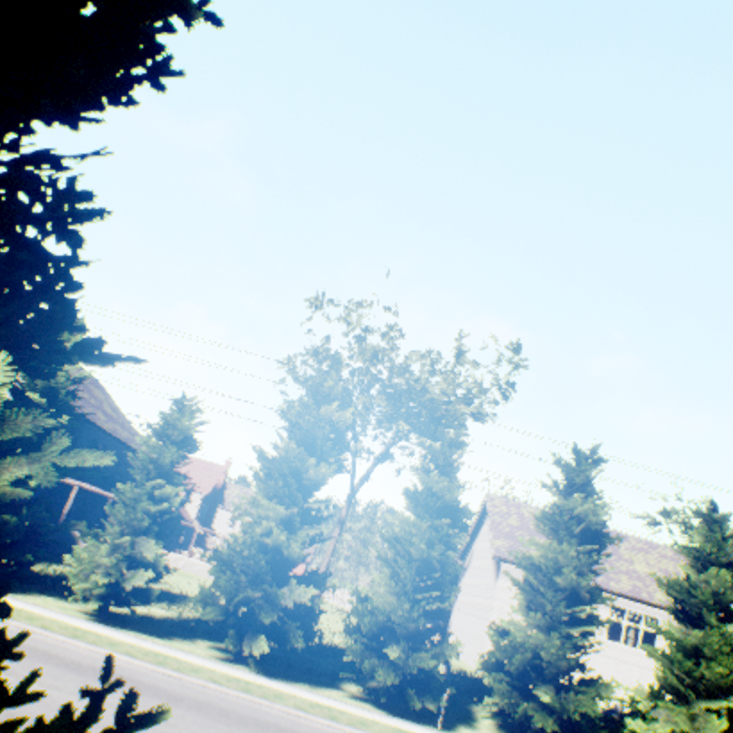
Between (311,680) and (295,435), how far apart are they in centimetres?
946

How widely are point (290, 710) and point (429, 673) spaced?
220 inches

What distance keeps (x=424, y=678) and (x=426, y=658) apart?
6.19ft

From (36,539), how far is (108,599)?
2060 centimetres

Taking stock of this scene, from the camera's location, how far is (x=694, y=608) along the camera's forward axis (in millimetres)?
21398

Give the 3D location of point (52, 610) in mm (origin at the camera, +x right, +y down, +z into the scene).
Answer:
(-10863, 8522, 18988)

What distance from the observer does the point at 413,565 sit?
69.4 ft

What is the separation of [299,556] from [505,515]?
1868cm

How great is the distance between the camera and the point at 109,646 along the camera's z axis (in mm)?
16423

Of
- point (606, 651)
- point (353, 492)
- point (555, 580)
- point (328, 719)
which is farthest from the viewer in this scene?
point (353, 492)

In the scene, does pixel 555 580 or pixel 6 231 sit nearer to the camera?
pixel 6 231

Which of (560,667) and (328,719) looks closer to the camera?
(328,719)

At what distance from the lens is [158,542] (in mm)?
20800

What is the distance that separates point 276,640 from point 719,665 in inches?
618

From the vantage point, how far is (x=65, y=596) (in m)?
22.3

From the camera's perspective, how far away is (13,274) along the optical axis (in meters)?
3.47

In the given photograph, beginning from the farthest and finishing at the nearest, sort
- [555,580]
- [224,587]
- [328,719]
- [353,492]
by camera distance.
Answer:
[353,492] → [555,580] → [224,587] → [328,719]

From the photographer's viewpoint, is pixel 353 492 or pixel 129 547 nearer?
pixel 129 547

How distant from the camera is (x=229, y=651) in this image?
2166 centimetres

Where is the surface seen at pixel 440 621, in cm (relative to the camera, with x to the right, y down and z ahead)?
(645, 2252, 4863)

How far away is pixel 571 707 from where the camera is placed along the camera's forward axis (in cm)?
1860

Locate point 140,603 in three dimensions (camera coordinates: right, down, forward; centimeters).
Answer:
(-823, 870, 2003)

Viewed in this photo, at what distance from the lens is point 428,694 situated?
1933 cm
